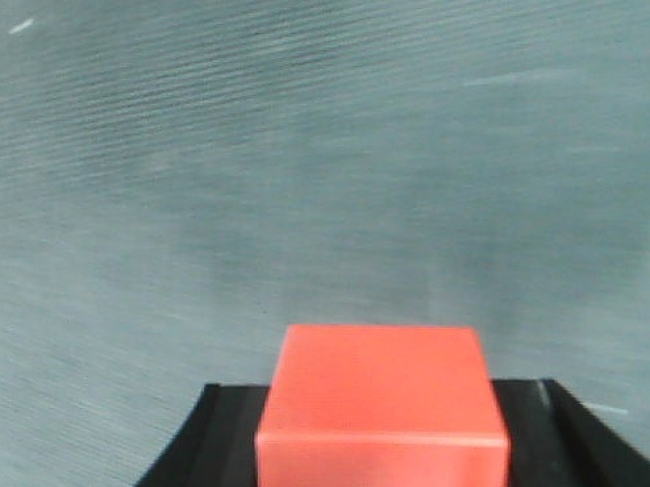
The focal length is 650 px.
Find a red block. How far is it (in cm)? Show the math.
Pixel: (382, 442)
Edge pixels: (257, 456), (508, 456)
Size in pixels = 508 − 257 = 251 px
True size ≈ 3.3 cm
Distance = focal length × true size ÷ size in pixels = 650 × 3.3 ÷ 251 = 8.5 cm
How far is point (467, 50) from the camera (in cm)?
13.6
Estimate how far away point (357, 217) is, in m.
0.146
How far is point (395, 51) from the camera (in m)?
0.136
